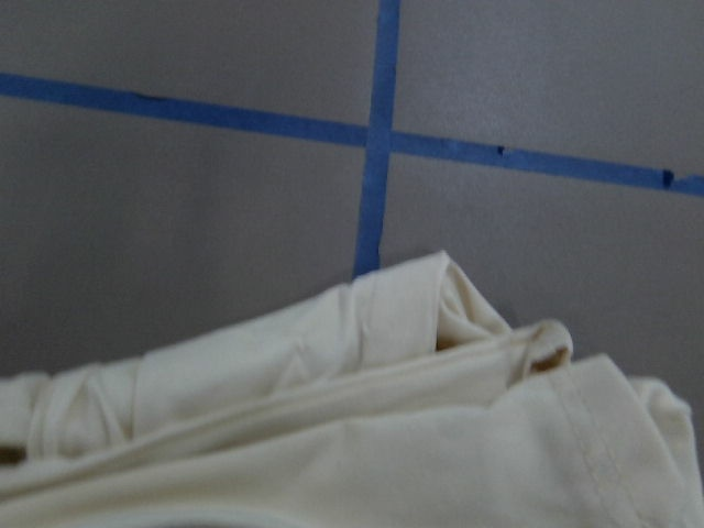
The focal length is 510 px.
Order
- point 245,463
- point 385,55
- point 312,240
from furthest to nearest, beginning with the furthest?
1. point 385,55
2. point 312,240
3. point 245,463

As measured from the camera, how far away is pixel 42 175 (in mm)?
193

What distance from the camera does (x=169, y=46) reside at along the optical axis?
0.215 meters

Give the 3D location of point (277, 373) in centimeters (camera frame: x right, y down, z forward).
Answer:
(-2.6, 3.9, 17.8)

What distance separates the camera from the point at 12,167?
0.193 meters

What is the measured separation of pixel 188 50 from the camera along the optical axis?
0.709ft

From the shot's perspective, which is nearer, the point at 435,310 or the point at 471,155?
the point at 435,310

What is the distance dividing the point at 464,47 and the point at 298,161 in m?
0.096

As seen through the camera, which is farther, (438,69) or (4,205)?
(438,69)

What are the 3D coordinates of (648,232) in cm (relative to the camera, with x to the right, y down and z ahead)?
(12.4, -1.3, 21.4)

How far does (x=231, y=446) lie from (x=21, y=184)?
0.126 metres

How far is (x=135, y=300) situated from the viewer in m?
0.183

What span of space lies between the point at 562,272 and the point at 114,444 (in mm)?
177

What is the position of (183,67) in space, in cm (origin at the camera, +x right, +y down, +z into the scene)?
(-7.1, -8.2, 21.3)

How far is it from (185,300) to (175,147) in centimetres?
6.3

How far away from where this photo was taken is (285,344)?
0.567 feet

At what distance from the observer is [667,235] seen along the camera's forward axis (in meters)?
0.214

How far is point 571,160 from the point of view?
22.0 cm

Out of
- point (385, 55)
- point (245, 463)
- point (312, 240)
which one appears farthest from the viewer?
point (385, 55)

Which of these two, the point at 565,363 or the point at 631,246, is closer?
the point at 565,363

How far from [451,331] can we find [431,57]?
0.410ft

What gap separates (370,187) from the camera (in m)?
0.206

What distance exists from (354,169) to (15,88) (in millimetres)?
139
